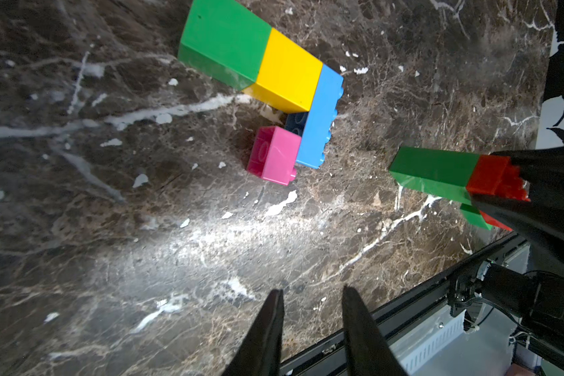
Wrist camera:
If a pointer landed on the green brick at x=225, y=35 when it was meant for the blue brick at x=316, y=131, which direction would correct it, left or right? right
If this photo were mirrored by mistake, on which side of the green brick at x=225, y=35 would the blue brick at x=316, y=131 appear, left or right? left
